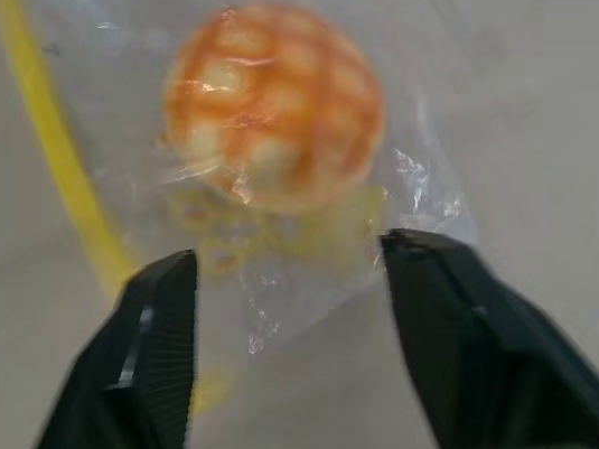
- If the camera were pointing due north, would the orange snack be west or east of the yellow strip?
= east
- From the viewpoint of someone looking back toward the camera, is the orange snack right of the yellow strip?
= no
